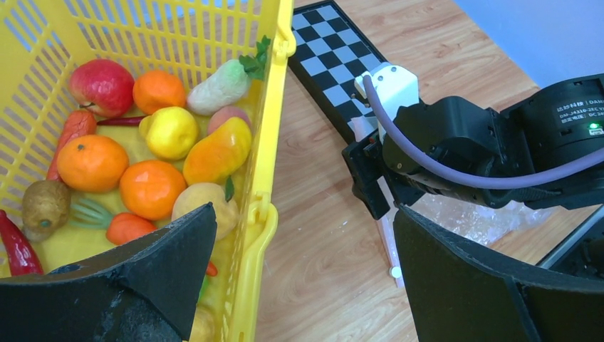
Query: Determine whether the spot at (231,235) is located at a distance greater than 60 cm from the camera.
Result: Nope
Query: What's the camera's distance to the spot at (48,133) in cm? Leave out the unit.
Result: 39.4
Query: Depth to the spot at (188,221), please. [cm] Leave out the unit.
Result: 11.5
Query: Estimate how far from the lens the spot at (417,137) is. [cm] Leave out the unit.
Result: 22.4
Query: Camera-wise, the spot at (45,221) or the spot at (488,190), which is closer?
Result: spot at (488,190)
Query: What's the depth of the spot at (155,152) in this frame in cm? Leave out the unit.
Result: 41.0
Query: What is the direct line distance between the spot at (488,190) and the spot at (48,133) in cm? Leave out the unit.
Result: 50.3
